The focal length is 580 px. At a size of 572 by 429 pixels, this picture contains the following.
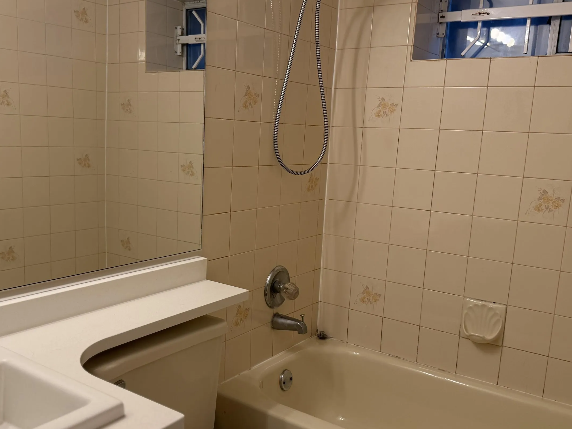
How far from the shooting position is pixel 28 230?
1314 millimetres

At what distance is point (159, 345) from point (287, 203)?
3.06 ft

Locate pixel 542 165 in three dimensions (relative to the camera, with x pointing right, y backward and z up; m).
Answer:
(0.87, -2.02, 0.17)

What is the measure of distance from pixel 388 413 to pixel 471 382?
35 centimetres

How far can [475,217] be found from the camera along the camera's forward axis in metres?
2.14

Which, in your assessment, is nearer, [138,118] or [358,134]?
[138,118]

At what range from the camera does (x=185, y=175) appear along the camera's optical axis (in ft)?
5.71

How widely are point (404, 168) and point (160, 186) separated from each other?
3.35ft

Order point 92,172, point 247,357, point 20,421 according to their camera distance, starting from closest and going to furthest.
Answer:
point 20,421, point 92,172, point 247,357

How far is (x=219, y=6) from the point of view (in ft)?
5.75

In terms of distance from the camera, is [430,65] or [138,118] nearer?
[138,118]

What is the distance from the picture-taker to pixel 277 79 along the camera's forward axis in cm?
205

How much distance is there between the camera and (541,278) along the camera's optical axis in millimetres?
2058

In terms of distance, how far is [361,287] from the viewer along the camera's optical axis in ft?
7.91

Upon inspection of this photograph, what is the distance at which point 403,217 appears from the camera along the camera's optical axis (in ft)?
7.50

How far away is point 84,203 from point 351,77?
4.26 feet

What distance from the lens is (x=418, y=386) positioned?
2.25 metres

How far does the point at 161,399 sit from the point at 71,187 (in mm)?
581

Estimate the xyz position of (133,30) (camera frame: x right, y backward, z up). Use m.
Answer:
(-0.40, -1.51, 0.48)

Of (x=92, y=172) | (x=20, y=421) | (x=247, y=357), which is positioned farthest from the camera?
(x=247, y=357)

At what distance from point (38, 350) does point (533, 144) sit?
1688 mm

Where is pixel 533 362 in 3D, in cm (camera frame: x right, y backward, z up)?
(88, -210, -53)
